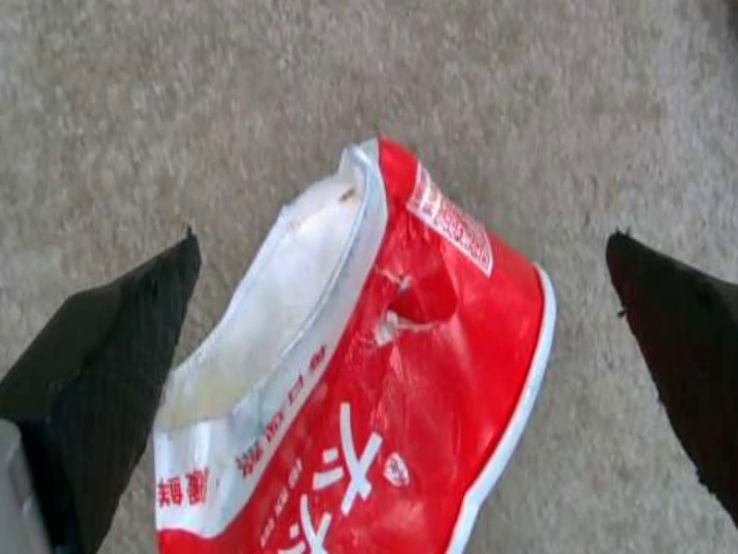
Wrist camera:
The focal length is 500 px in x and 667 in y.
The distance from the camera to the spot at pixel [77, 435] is 7.6 centimeters.
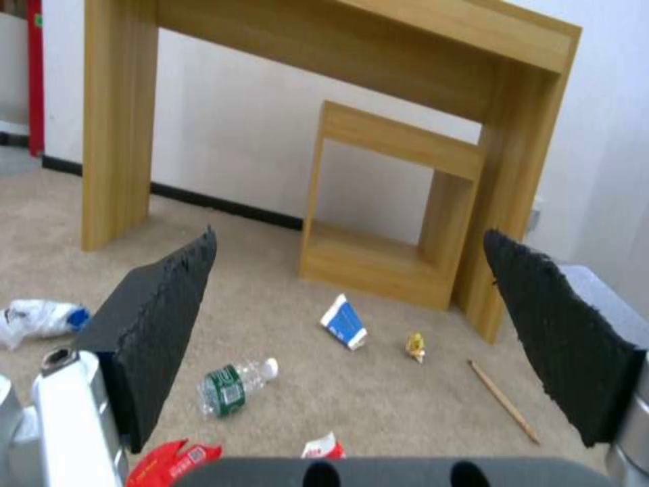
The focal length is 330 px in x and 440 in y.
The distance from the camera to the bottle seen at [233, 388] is 62.9 centimeters.
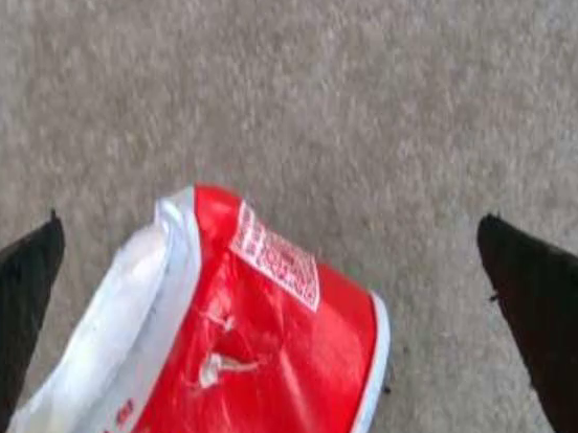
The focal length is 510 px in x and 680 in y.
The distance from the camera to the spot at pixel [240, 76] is 23.3 centimeters.
